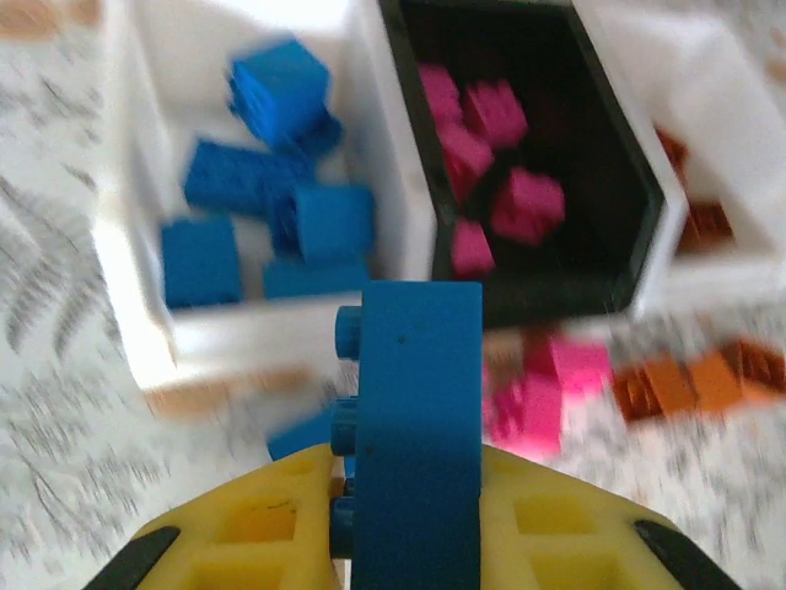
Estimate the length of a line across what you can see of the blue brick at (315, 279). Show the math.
Physical span ~ 4.7 cm
Opposite edges: (263, 279), (369, 279)
Span in pixels = 369 - 263 = 106 px
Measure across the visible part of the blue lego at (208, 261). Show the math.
Physical span ~ 3.1 cm
Opposite edges: (163, 265), (238, 260)
Span in pixels = sqrt((238 - 163)**2 + (265 - 260)**2) = 75 px
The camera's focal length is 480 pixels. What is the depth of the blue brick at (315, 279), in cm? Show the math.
Depth = focal length * physical span / span in pixels = 480 * 4.7 / 106 = 21.3 cm
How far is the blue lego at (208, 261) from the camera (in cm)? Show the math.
Depth = focal length * physical span / span in pixels = 480 * 3.1 / 75 = 19.8 cm
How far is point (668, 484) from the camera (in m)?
0.256
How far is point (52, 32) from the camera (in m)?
0.275
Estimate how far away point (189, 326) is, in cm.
18.7
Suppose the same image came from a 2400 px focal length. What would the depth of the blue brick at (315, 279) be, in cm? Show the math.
Depth = focal length * physical span / span in pixels = 2400 * 4.7 / 106 = 106.4 cm
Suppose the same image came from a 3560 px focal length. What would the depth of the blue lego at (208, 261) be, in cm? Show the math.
Depth = focal length * physical span / span in pixels = 3560 * 3.1 / 75 = 147.1 cm
